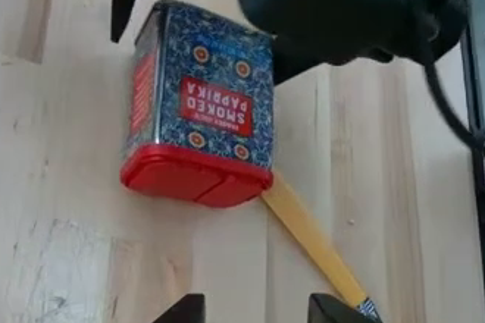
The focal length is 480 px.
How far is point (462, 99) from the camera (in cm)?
37.9
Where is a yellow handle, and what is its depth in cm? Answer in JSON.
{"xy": [313, 247], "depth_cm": 27.4}
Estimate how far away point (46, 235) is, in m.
0.214
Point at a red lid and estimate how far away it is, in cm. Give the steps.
Position in the image: (194, 181)
Endpoints: (125, 163), (264, 190)
Apparent size = sqrt((264 - 125)**2 + (190 - 163)**2) = 142 px
True size ~ 6.4 cm
Distance from the camera = focal length * true size / apparent size = 480 * 6.4 / 142 = 21.6 cm
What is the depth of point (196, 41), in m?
0.218
